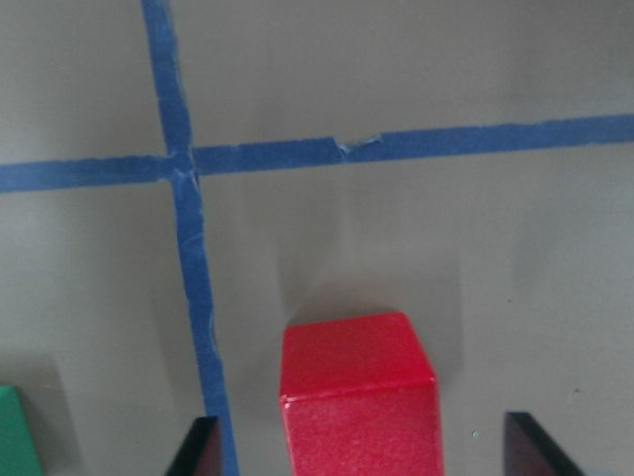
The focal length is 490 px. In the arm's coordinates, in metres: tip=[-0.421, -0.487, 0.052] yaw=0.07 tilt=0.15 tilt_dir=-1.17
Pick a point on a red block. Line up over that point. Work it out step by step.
Red block: at (358, 385)
Spot straight below the gripper: (358, 428)
Gap right in the picture ≈ -0.001 m
Gap up in the picture ≈ 0.017 m
Picture right, in the arm's axes = (cos(yaw), sin(yaw)) = (cos(0.07), sin(0.07)) = (0.998, 0.070)
Picture up, in the arm's axes = (-sin(yaw), cos(yaw)) = (-0.070, 0.998)
Move = gap right * picture right + gap up * picture up = -0.001 * (0.998, 0.070) + 0.017 * (-0.070, 0.998) = (-0.002, 0.017) m
New position = tip + move = (-0.421, -0.487) + (-0.002, 0.017) = (-0.423, -0.470) m
Length of the move = sqrt((-0.002)^2 + 0.017^2) = 0.017 m
Lined up to begin with (within 0.02 m)? 0.017 < 0.02, so yes
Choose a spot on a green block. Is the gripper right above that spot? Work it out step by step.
Green block: at (11, 473)
Spot straight below the gripper: (358, 428)
Gap right in the picture ≈ -0.130 m
Gap up in the picture ≈ -0.031 m
Picture right, in the arm's axes = (cos(yaw), sin(yaw)) = (cos(0.07), sin(0.07)) = (0.998, 0.070)
Picture up, in the arm's axes = (-sin(yaw), cos(yaw)) = (-0.070, 0.998)
Move = gap right * picture right + gap up * picture up = -0.130 * (0.998, 0.070) + (-0.031) * (-0.070, 0.998) = (-0.128, -0.040) m
New position = tip + move = (-0.421, -0.487) + (-0.128, -0.040) = (-0.549, -0.527) m
Length of the move = sqrt((-0.128)^2 + (-0.040)^2) = 0.134 m
Lined up (within 0.02 m)? 0.134 >= 0.02, so no
